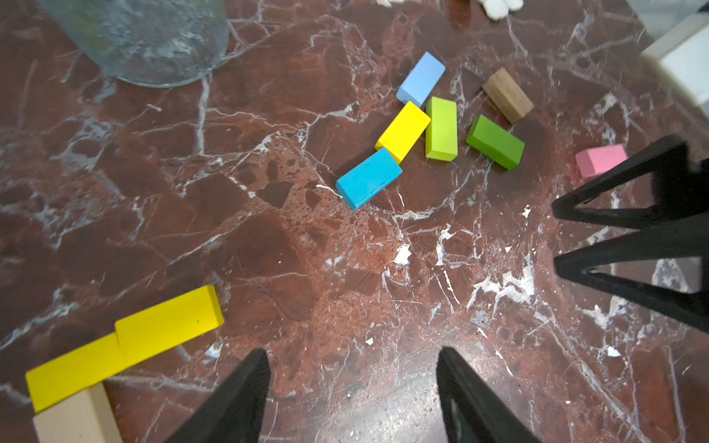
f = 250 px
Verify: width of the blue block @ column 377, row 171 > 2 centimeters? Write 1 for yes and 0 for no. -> 1
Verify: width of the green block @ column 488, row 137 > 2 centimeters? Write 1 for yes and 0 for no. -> 1
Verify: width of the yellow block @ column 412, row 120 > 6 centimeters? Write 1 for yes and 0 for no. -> 0
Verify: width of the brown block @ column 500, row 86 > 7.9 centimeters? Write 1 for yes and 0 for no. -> 0
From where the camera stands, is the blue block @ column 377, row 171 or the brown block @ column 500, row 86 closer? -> The blue block.
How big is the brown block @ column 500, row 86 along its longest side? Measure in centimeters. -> About 5.9 centimeters.
